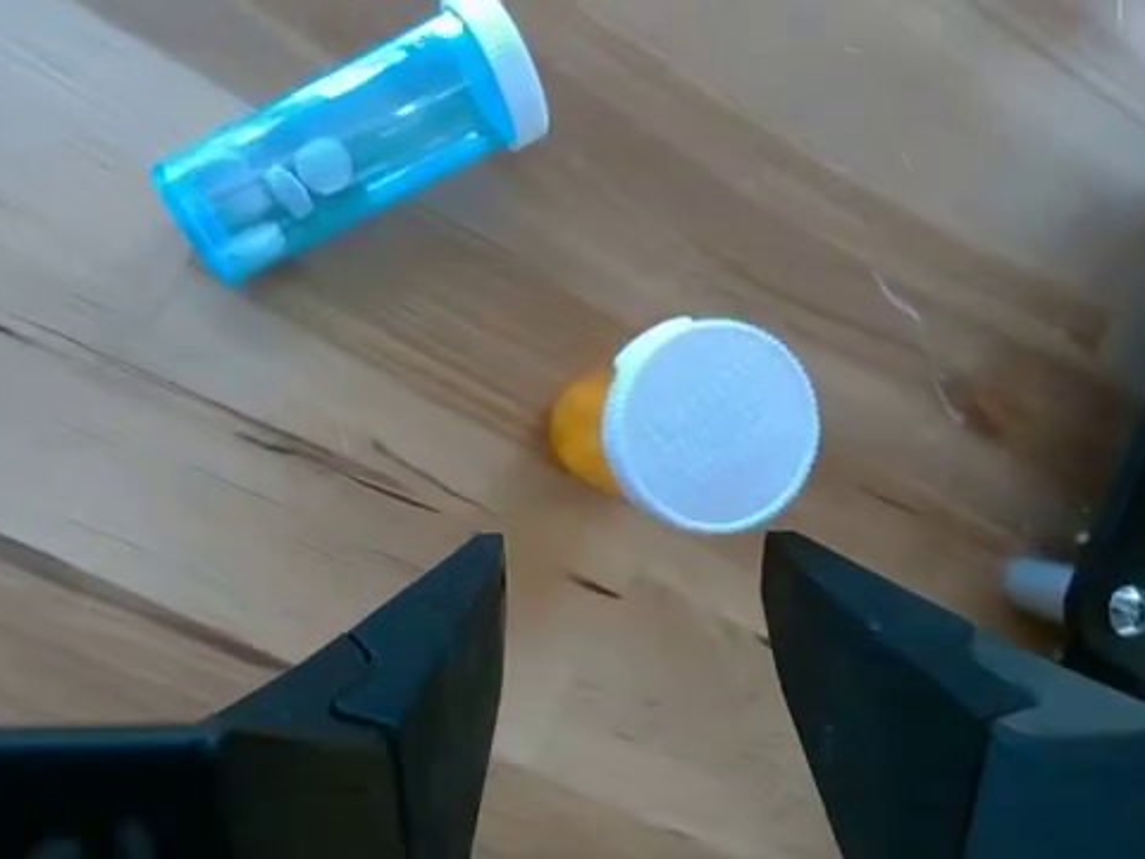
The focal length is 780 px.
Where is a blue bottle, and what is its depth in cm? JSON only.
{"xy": [349, 141], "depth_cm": 12.8}
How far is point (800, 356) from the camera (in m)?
0.163
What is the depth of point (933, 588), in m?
0.170
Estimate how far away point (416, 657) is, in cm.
6.8
